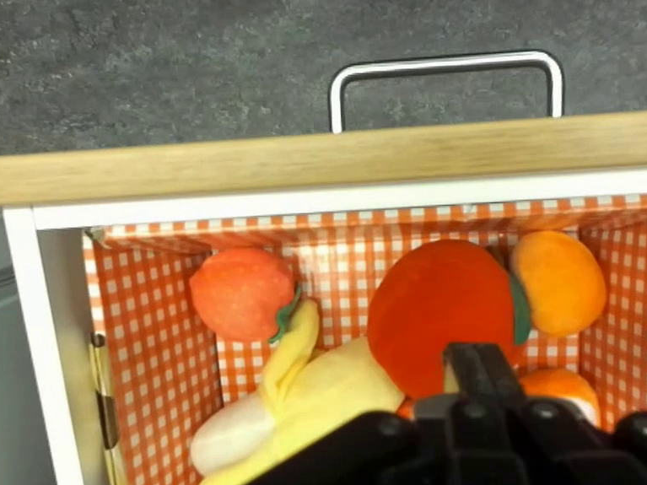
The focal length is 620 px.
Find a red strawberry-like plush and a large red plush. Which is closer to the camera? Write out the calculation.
Red strawberry-like plush: at (243, 289), depth ~ 31.4 cm
Large red plush: at (442, 298), depth ~ 25.8 cm
Depths: 25.8 < 31.4
Answer: large red plush
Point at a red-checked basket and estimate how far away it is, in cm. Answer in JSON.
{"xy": [183, 372], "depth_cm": 33.5}
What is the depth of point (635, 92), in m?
0.98
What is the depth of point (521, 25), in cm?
96.8
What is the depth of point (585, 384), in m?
0.32
